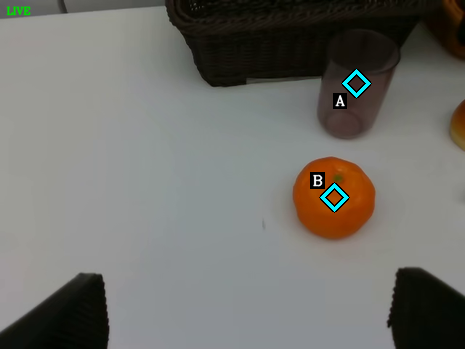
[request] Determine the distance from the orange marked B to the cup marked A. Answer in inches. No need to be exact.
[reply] 5 inches
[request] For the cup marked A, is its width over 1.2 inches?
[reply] yes
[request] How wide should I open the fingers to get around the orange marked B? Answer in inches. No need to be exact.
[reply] 3 inches
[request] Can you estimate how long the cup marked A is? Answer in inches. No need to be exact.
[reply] 5 inches
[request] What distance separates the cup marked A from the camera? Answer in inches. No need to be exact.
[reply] 17 inches
